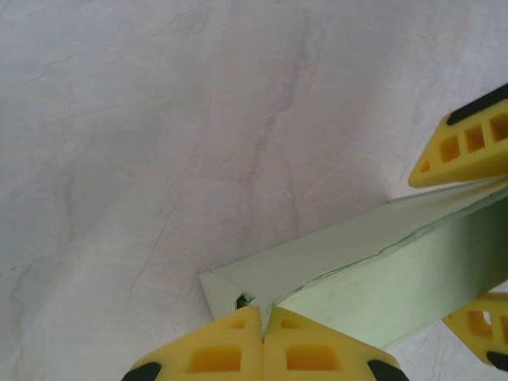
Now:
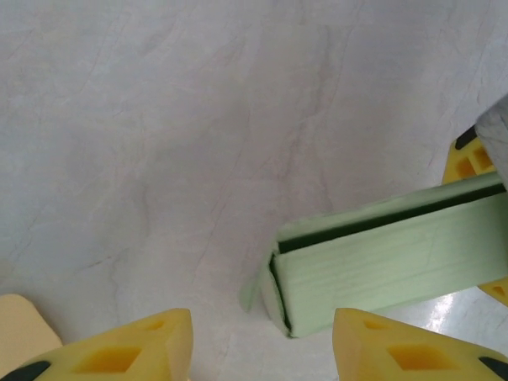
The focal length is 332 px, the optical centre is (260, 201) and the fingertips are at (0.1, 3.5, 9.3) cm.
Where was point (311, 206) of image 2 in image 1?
[276, 216]
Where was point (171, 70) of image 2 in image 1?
[114, 31]
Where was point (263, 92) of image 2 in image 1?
[229, 75]
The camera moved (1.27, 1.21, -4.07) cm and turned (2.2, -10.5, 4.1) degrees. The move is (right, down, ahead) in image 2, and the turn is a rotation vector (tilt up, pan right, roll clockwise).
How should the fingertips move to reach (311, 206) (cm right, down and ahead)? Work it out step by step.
In image 1: (276, 216)
Lens distortion: small
With the camera's turn undone = (276, 216) rotated by (-2.2, 10.5, -4.1) degrees = (340, 226)
Shift in x = 340 - 311 = 29 px
Pixels from centre = 340 - 260 = 80 px
Depth = (focal length * move right - pixels from centre * move ahead) / shift = (332 * 1.27 - 80 * (-4.07)) / 29 = (421.64 - (-325.6)) / 29 = 747.24 / 29 = 25.8 cm
Right of the camera = (x - centre x) * depth / focal length = (311 - 260) * 25.8 / 332 = 4.0 cm
Down from the camera = (y - centre y) * depth / focal length = (206 - 201) * 25.8 / 332 = 0.4 cm
Offset = (right, down, depth) - fingertips = (4.0, 0.4, 25.8) - (0.1, 3.5, 9.3) = (3.9, -3.1, 16.5) cm
Between the fingers? no
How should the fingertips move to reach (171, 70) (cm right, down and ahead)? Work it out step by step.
In image 1: (114, 31)
Lens distortion: small
With the camera's turn undone = (114, 31) rotated by (-2.2, 10.5, -4.1) degrees = (174, 65)
Shift in y = 65 - 70 = -5 px, too small to triangulate
Depth by eye ≈ 28.2 cm
Right of the camera = (x - centre x) * depth / focal length = (171 - 260) * 28.2 / 332 = -7.6 cm
Down from the camera = (y - centre y) * depth / focal length = (70 - 201) * 28.2 / 332 = -11.1 cm
Offset = (right, down, depth) - fingertips = (-7.6, -11.1, 28.2) - (0.1, 3.5, 9.3) = (-7.7, -14.6, 18.9) cm
Between the fingers? no
